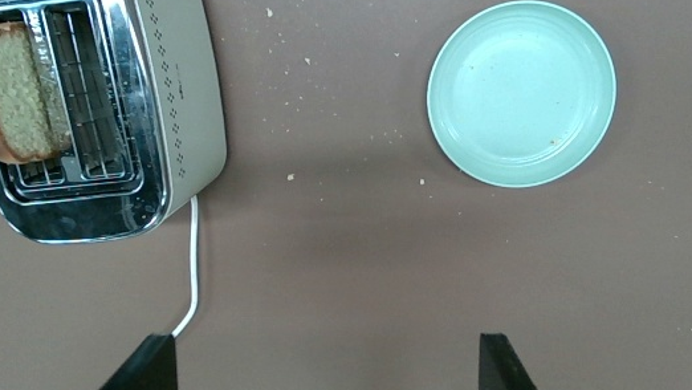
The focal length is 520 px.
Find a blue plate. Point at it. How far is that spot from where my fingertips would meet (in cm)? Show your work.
Where the fingertips would meet: at (330, 344), depth ~ 16.4 cm
Blue plate: at (521, 81), depth ~ 55.5 cm
Forward = object depth - fingertip depth = 55.5 - 16.4 = 39.1 cm
Right of the fingertips ~ 18.2 cm
Down from the fingertips ~ -13.6 cm
Total distance = sqrt(forward**2 + right**2 + down**2) = sqrt(39.1**2 + 18.2**2 + (-13.6)**2) = 45.2 cm
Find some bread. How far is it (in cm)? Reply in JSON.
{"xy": [8, 101], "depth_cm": 37.2}
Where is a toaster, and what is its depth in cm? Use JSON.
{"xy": [114, 19], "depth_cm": 38.6}
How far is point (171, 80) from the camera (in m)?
0.436
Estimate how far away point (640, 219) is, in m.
0.587
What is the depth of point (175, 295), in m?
0.633
